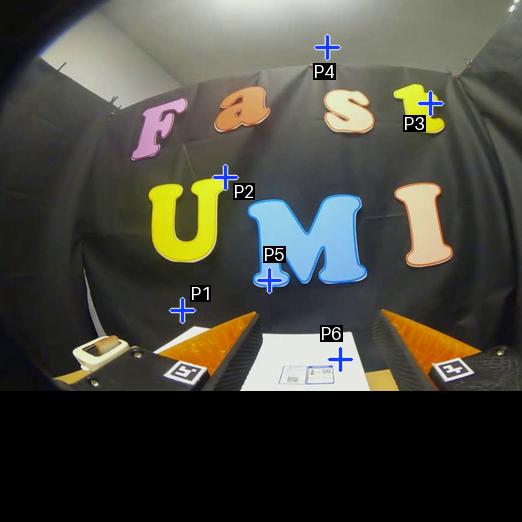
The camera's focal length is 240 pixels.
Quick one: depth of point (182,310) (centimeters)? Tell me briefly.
About 70.0 cm.
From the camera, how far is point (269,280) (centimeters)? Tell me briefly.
66.0 cm from the camera.
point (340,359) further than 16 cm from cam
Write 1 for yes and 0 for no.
1
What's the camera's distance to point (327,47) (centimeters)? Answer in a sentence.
Its depth is about 168.0 cm.
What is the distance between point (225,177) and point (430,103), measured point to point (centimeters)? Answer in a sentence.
They're about 86.5 cm apart.
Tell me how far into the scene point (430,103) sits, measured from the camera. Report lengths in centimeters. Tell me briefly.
Close to 70.3 cm.
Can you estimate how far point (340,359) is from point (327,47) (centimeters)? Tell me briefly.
Around 238.7 cm, point to point.
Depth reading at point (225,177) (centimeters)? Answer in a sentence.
It's 79.5 cm away.
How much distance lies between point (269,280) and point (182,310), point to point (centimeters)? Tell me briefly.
Roughly 35.1 cm.
